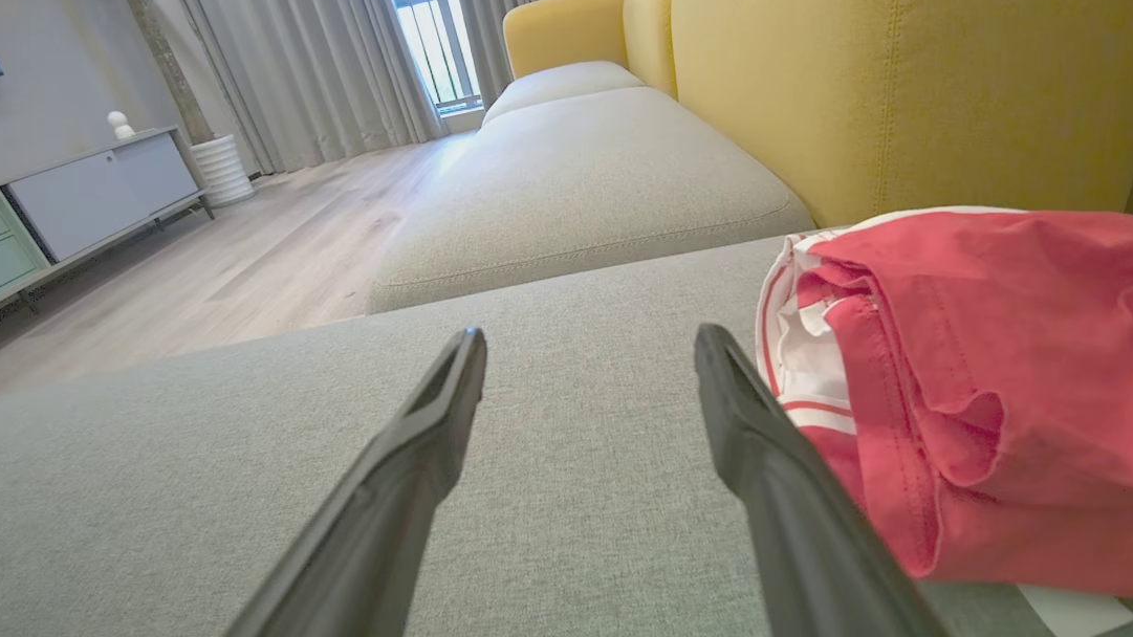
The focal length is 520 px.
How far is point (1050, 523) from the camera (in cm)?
14.7
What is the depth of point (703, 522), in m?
0.201
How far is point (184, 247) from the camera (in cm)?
231.6
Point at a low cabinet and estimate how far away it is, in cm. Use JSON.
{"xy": [38, 206], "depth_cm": 180.6}
